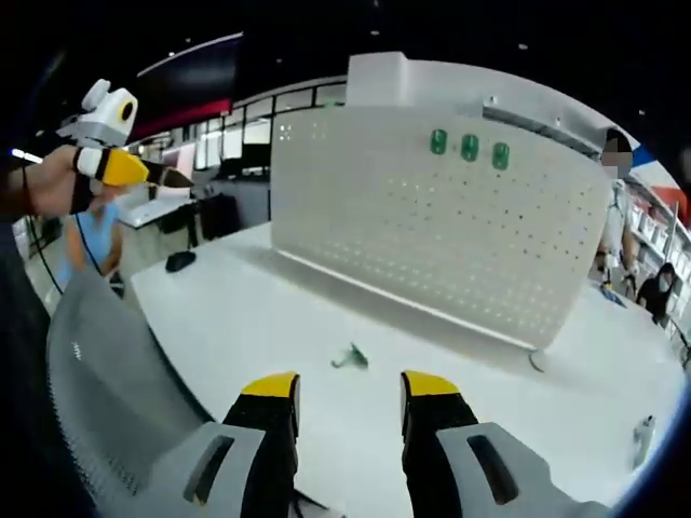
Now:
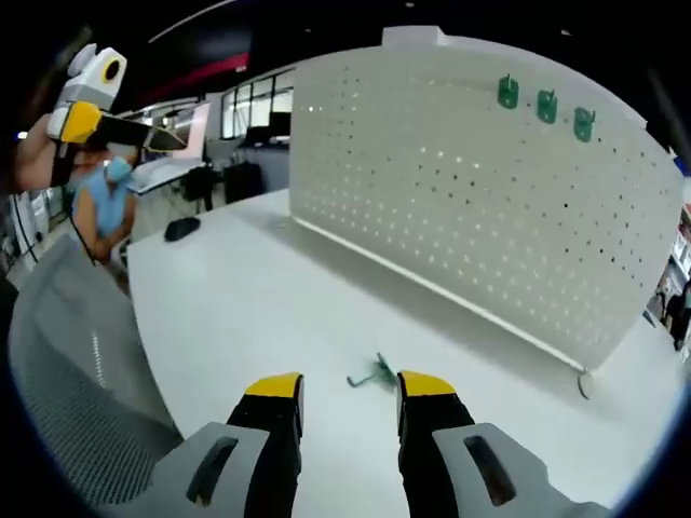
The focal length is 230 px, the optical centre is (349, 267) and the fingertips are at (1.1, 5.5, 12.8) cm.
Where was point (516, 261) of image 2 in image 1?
[464, 272]
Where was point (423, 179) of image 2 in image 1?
[381, 213]
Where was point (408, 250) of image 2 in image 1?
[372, 270]
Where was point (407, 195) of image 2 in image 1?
[369, 227]
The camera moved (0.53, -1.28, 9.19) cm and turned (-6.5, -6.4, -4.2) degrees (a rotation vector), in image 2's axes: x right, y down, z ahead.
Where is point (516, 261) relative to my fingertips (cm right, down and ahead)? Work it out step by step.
Same point in image 1: (464, 272)
Lens distortion: too large to triangulate
Estimated depth ~ 24.7 cm
Right of the camera ~ 22.3 cm
Down from the camera ~ -0.8 cm
From the fingertips = (right, down, depth) - fingertips = (22.3, -0.8, 24.7) - (1.1, 5.5, 12.8) = (21.2, -6.3, 11.9) cm
Would closing now pinch that exact spot? no
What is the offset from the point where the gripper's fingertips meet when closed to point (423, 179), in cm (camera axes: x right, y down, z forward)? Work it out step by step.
Same point in image 1: (381, 213)
Lens distortion: too large to triangulate
Estimated depth ~ 29.3 cm
Right of the camera ~ 10.4 cm
Down from the camera ~ -12.3 cm
From the fingertips = (right, down, depth) - fingertips = (10.4, -12.3, 29.3) - (1.1, 5.5, 12.8) = (9.3, -17.8, 16.5) cm
Would closing now pinch that exact spot? no
